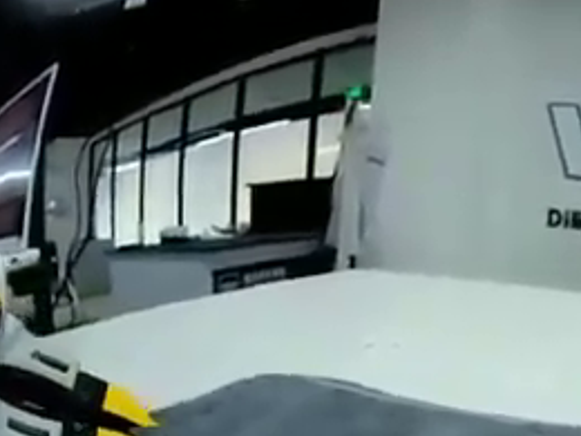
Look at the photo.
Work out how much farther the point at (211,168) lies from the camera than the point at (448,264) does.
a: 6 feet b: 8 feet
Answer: b
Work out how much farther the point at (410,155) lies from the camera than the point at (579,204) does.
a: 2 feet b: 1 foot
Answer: a
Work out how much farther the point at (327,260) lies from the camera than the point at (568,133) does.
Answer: 2 feet
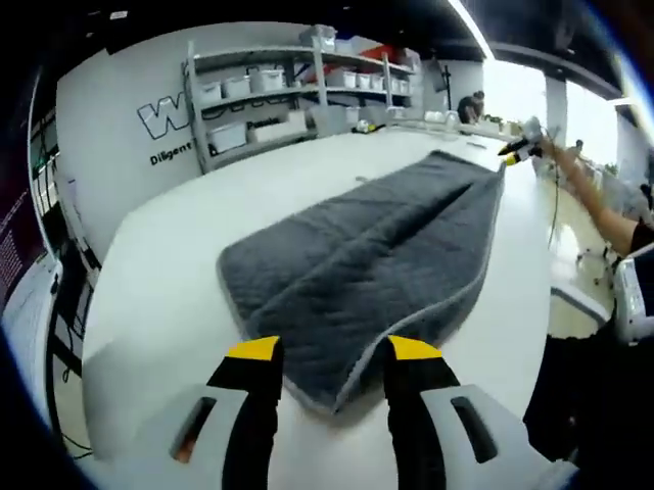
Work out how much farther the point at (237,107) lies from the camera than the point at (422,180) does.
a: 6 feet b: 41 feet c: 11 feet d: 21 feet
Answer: a
